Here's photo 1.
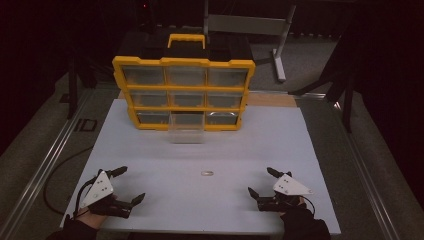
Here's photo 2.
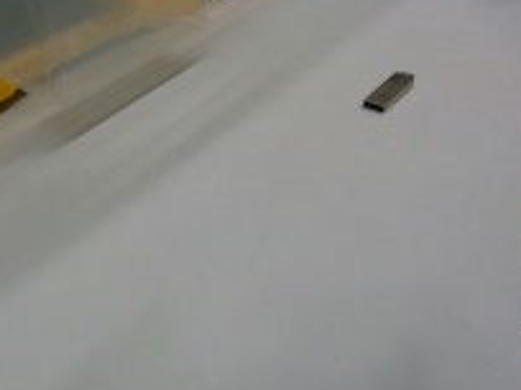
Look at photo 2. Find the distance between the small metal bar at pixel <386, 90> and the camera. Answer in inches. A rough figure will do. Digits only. 12
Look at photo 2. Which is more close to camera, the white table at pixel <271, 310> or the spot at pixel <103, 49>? white table at pixel <271, 310>
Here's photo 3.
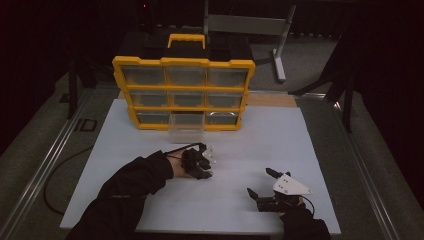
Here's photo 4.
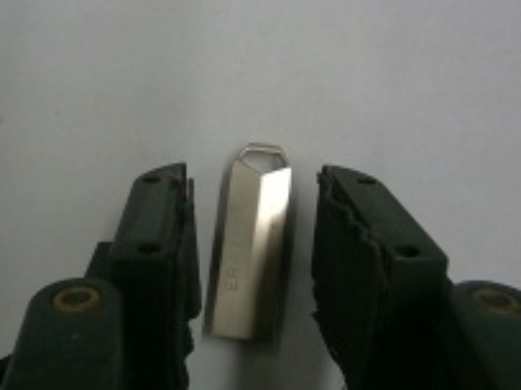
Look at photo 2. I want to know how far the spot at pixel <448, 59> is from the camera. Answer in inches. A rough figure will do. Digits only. 13
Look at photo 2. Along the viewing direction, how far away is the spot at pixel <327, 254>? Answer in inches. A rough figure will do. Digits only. 9
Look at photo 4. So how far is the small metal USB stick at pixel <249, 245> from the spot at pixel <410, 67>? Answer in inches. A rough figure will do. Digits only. 2
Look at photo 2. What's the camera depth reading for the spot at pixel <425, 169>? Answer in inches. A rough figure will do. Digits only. 10
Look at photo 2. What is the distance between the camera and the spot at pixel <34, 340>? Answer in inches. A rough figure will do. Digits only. 7
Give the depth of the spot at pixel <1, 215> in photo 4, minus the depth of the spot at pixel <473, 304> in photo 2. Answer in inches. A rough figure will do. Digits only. -3
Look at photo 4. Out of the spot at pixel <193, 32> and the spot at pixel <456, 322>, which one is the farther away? spot at pixel <193, 32>
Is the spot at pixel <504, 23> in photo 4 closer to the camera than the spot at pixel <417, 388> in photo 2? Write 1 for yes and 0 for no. 1
